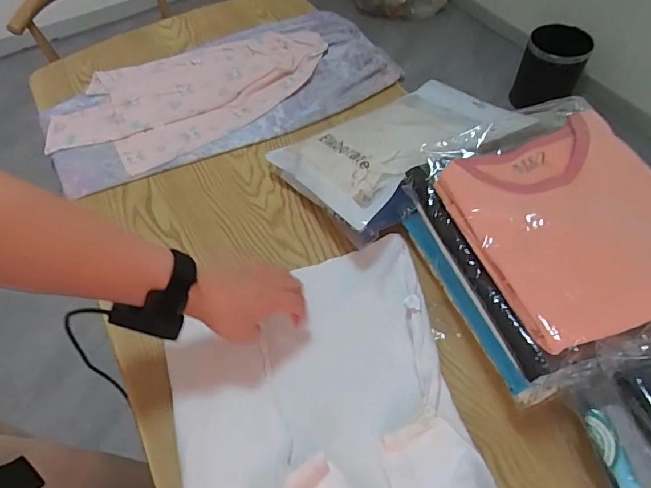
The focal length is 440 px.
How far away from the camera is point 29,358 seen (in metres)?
1.307

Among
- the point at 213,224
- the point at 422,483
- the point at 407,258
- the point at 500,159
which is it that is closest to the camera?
the point at 422,483

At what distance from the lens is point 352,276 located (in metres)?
0.588

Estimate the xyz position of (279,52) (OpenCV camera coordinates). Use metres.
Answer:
(-0.091, -0.376, 0.864)

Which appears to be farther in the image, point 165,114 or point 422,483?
point 165,114

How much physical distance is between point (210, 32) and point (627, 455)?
1.036 m

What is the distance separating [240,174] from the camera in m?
0.709

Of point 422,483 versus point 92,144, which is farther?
point 92,144

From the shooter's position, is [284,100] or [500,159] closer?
[500,159]

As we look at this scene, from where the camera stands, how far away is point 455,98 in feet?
2.521

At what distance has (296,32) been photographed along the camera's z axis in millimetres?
906

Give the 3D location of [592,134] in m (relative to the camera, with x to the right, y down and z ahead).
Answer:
(0.296, -0.122, 0.489)

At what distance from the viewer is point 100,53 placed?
2.961 feet

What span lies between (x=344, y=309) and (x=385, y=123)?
0.284m

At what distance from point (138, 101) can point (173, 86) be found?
0.067m

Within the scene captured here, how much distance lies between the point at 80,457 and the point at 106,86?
0.654 metres

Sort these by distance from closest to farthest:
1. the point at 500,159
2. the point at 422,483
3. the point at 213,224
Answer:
the point at 422,483 → the point at 500,159 → the point at 213,224

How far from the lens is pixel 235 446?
0.491 meters

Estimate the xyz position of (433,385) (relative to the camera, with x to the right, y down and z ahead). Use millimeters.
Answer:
(120, 158, 491)

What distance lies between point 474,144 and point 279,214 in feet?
0.945

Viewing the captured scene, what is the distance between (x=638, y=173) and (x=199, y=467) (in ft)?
1.841

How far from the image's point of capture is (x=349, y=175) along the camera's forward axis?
58.3 centimetres

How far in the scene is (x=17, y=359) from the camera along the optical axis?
1296mm
